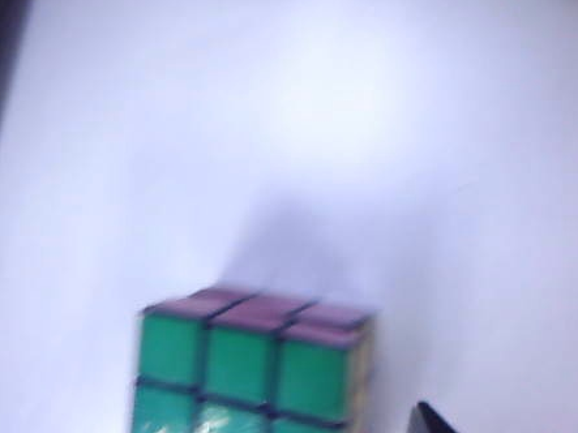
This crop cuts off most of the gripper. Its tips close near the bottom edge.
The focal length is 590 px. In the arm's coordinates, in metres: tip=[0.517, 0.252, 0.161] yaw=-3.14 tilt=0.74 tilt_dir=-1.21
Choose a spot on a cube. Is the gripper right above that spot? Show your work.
Cube: pixel (253, 399)
Going straight down, the gripper lands at: (273, 357)
Gap right in the image ≈ -0.006 m
Gap up in the image ≈ -0.011 m
Image right, in the arm's axes = (cos(yaw), sin(yaw)) = (cos(-3.14), sin(-3.14)) = (-1.000, -0.002)
Image up, in the arm's axes = (-sin(yaw), cos(yaw)) = (0.002, -1.000)
Move = gap right × image right + gap up × image up = -0.006 × (-1.000, -0.002) + (-0.011) × (0.002, -1.000) = (0.006, 0.011) m
New position = tip + move = (0.517, 0.252) + (0.006, 0.011) = (0.523, 0.263) m
Length of the move = √(0.006² + 0.011²) = 0.013 m
Lined up (within 0.02 m)? 0.013 < 0.02, so yes
